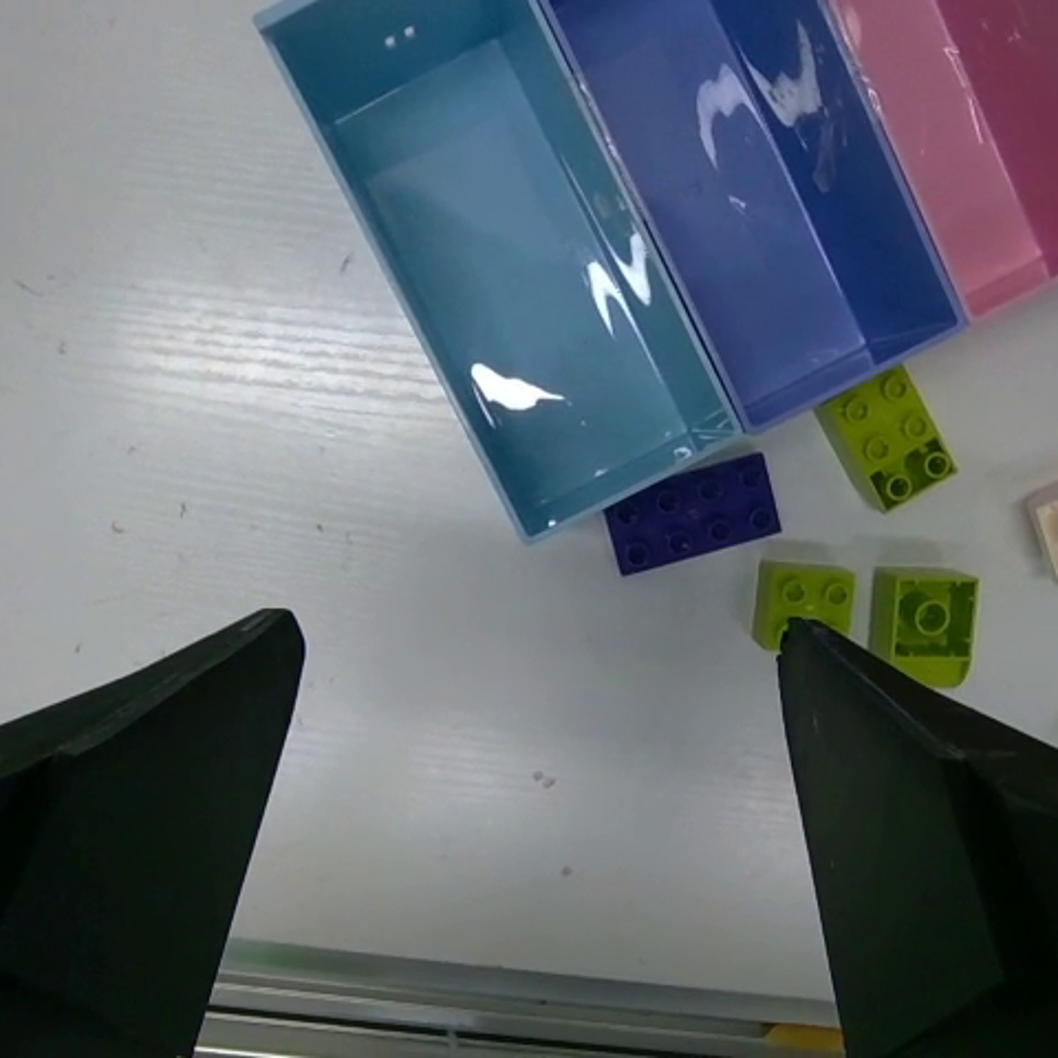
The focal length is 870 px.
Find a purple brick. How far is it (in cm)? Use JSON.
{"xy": [713, 508], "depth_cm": 32.3}
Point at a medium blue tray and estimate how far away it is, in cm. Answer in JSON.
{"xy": [444, 109], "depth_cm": 30.8}
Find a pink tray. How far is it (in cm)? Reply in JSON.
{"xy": [1012, 109], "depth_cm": 30.0}
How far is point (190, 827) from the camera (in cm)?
11.0
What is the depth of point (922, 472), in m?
0.316
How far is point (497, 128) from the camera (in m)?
0.310
